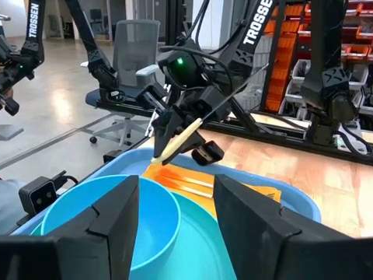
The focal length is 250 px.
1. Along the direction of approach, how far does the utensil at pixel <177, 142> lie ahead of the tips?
~29.3 centimetres
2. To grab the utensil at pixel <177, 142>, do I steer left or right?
right
